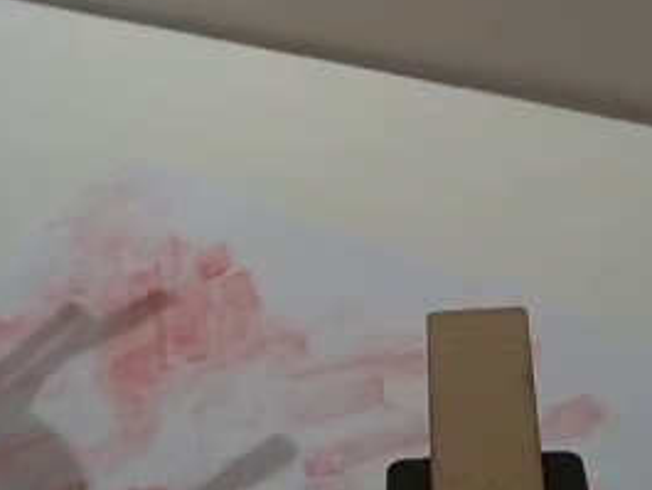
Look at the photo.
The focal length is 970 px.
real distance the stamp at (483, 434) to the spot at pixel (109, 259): 0.258 m
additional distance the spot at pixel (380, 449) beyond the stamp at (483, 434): 0.157 m
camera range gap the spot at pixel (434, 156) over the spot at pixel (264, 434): 0.079 m
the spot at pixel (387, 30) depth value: 0.463 m
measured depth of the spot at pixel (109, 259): 0.391 m
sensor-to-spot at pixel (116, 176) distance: 0.424 m
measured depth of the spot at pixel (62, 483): 0.330 m
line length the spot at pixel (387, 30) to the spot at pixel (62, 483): 0.251 m
